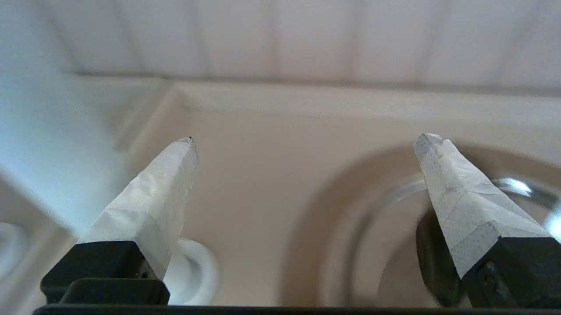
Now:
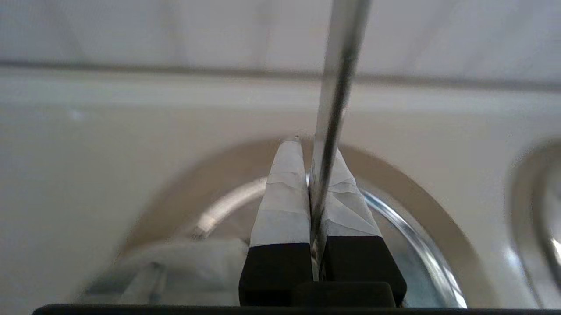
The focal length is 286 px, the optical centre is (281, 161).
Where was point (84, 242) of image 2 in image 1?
[275, 202]
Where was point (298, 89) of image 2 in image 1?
[461, 95]
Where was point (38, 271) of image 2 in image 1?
[242, 217]
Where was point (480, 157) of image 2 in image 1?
out of view
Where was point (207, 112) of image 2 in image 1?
[369, 116]
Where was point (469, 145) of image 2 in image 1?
out of view
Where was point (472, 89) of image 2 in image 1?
out of view
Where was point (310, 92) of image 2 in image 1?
[473, 98]
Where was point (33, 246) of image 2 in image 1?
[237, 199]
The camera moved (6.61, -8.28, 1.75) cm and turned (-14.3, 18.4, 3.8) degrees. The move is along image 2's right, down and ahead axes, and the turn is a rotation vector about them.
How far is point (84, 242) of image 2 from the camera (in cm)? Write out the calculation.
Same point in image 1: (275, 202)
Lens distortion: small
Corrected for the turn = (275, 202) rotated by (14.3, -18.4, -3.8) degrees = (179, 133)
Shift in y = 133 - 242 = -109 px
Pixels from centre = 133 - 161 = -28 px
Depth = (focal length · move down - pixels from centre · move ahead) / shift = (286 · (-8.28) - (-28) · 1.75) / (-109) = (-2368.08 - (-49)) / (-109) = -2319.08 / (-109) = 21.3 cm
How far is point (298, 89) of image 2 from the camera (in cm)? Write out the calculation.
Same point in image 1: (461, 95)
Lens distortion: small
Corrected for the turn = (461, 95) rotated by (14.3, -18.4, -3.8) degrees = (354, 19)
Shift in y = 19 - 89 = -70 px
Pixels from centre = 19 - 161 = -142 px
Depth = (focal length · move down - pixels from centre · move ahead) / shift = (286 · (-8.28) - (-142) · 1.75) / (-70) = (-2368.08 - (-248.5)) / (-70) = -2119.58 / (-70) = 30.3 cm
